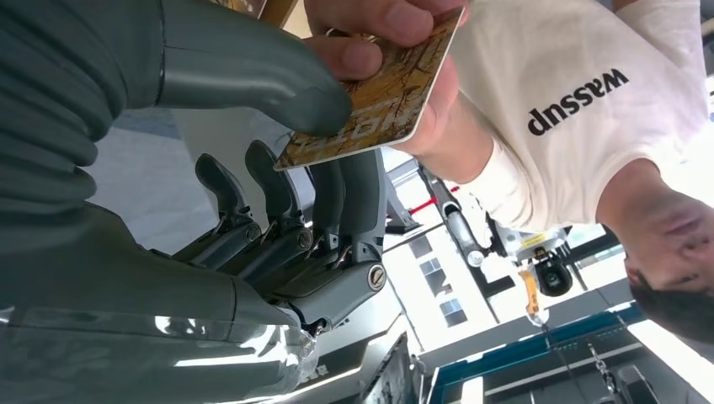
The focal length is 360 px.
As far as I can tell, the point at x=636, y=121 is 535 mm from the camera.
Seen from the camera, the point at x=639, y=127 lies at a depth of 534 mm.
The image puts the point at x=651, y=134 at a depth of 534 mm.
